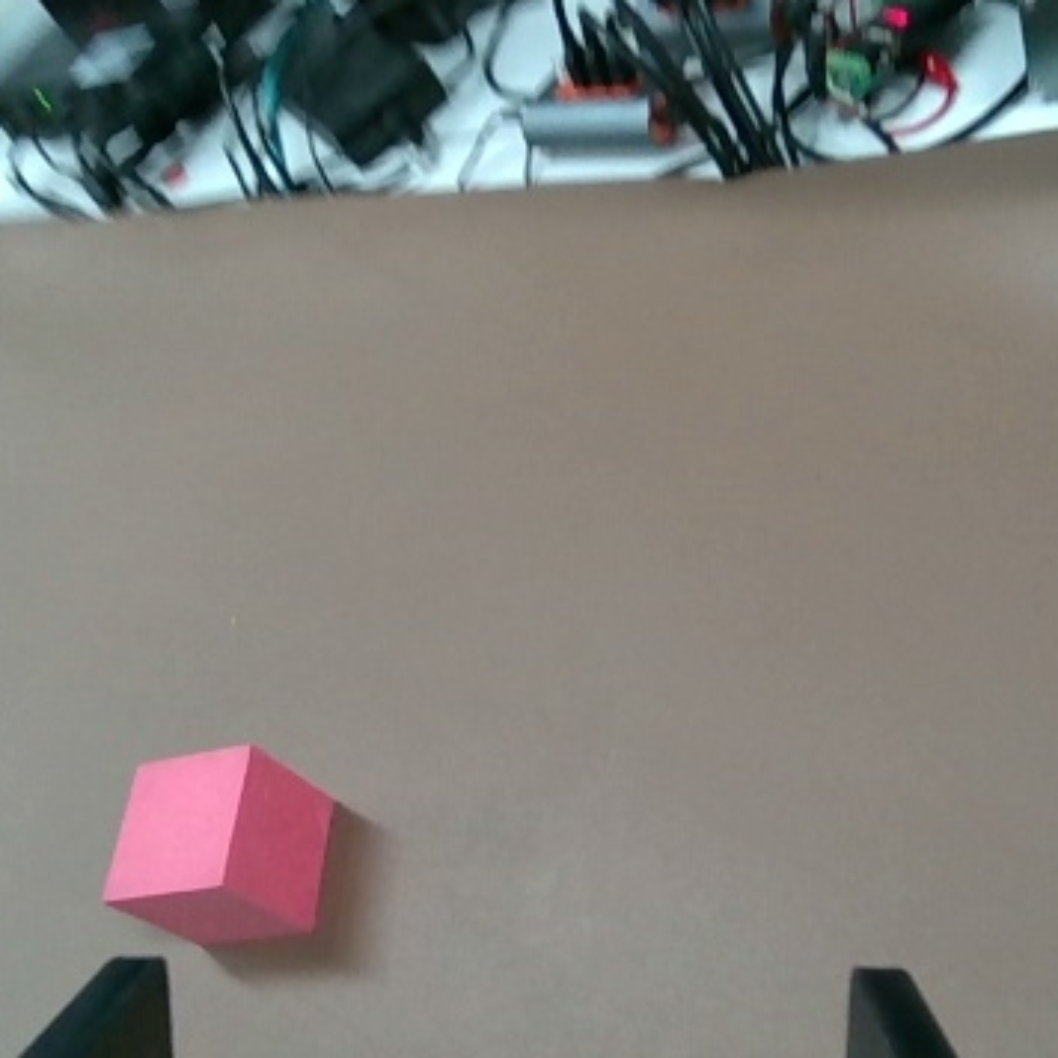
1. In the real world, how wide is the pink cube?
~7.9 centimetres.
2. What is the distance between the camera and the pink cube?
~43.3 centimetres.
